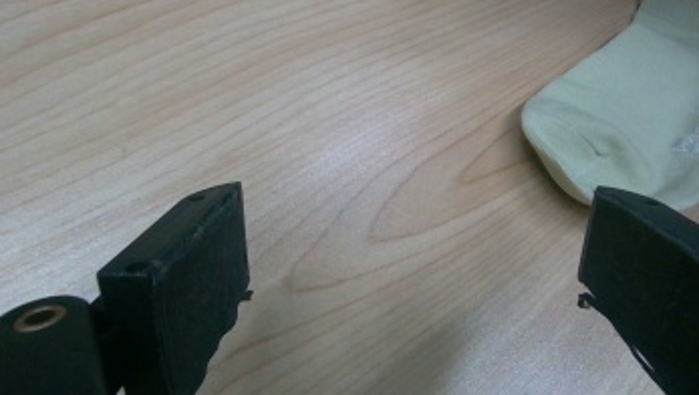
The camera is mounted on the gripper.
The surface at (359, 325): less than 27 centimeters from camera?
Yes
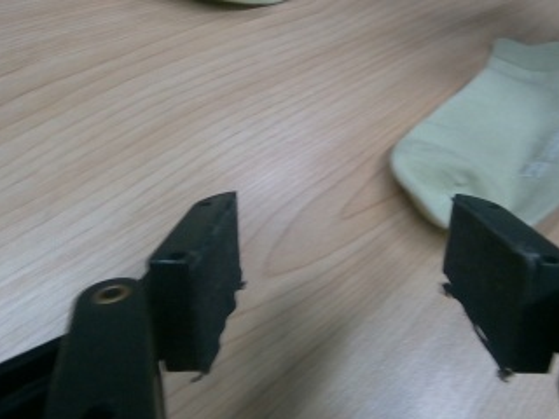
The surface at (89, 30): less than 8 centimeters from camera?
No
